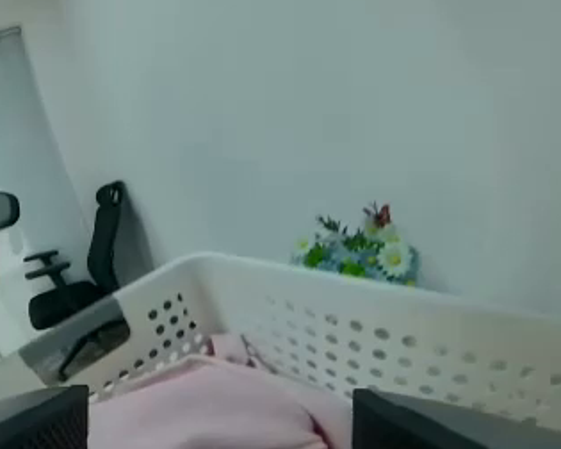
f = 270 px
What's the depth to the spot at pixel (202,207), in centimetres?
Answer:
84.5 cm.
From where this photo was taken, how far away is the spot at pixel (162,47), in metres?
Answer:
0.663 m.
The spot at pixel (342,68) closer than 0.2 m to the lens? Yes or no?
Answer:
No.
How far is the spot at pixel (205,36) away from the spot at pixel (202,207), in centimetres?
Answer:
49.4 cm.
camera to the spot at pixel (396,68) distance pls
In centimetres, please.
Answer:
34.2 cm.
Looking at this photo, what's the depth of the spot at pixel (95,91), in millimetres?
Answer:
1187 mm.
